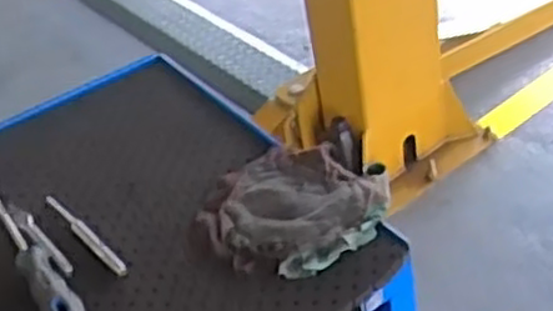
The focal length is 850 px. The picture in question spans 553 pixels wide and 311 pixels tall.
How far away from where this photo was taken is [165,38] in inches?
114.42

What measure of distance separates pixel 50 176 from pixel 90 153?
50mm

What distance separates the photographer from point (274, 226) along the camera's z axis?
2.543 feet

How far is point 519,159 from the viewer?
221.2 centimetres

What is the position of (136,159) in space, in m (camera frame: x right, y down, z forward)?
(-0.142, 0.005, 0.908)

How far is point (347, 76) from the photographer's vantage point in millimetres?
2036

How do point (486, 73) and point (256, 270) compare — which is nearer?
point (256, 270)

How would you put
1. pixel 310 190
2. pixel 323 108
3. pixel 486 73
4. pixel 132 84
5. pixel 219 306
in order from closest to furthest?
pixel 219 306
pixel 310 190
pixel 132 84
pixel 323 108
pixel 486 73

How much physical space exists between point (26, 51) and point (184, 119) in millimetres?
1934

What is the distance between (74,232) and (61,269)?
2.01 inches

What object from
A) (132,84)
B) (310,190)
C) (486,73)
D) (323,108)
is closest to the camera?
(310,190)

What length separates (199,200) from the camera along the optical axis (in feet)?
2.76

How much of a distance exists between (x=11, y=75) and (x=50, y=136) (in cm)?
179.4

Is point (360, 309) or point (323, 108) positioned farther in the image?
point (323, 108)

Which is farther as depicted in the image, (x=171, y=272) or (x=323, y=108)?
(x=323, y=108)

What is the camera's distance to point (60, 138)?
37.22 inches

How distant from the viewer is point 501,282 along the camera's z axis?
181.1cm

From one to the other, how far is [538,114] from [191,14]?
3.839 feet

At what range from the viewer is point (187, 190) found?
2.800 feet

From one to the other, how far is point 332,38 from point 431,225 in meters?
0.49

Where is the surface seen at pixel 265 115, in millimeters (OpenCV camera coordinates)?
(-26, -104, 2248)

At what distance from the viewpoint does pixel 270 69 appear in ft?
8.90

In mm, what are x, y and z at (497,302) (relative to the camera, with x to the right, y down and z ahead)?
(481, 322, 1801)
